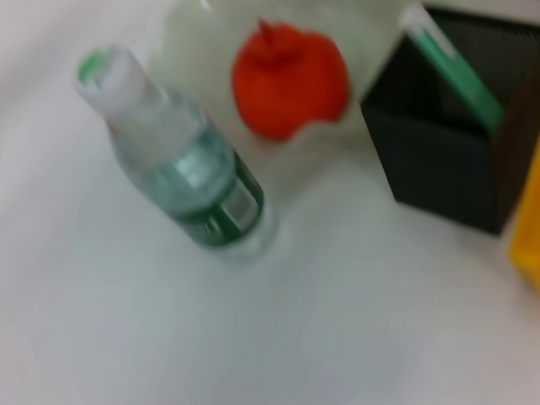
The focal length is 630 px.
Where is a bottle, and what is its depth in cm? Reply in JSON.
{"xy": [172, 153], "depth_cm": 34.2}
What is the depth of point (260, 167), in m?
0.47
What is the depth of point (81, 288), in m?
0.48
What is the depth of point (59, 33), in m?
0.64
